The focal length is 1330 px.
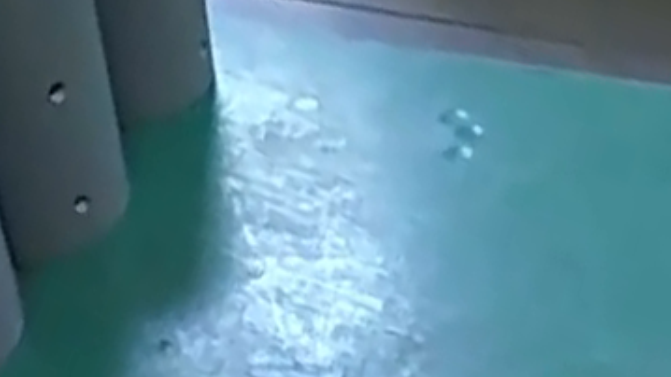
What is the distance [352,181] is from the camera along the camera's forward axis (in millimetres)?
542

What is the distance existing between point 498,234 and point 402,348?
65 mm

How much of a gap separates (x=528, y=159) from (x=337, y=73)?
0.11 m

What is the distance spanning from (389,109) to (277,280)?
11.6 centimetres

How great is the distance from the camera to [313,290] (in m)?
0.49

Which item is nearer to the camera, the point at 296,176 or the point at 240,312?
the point at 240,312

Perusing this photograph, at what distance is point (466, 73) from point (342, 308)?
0.16m

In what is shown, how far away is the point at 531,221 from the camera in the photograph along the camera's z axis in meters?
0.51

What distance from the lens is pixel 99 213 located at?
517 mm

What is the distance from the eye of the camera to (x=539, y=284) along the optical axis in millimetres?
483

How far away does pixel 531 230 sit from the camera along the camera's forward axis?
50.2 centimetres

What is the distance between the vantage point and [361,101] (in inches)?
22.96

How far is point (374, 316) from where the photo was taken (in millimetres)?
477

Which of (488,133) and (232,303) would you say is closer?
(232,303)

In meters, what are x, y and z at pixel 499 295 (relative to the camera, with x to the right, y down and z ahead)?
(0.059, 0.039, 0.477)

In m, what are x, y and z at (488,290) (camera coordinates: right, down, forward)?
(0.055, 0.037, 0.479)

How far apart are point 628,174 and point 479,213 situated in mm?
65

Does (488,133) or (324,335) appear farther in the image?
(488,133)

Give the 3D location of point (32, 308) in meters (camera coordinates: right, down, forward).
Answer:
(-0.112, 0.045, 0.495)

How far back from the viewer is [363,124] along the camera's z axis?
0.57m

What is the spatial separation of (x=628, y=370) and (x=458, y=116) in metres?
0.16
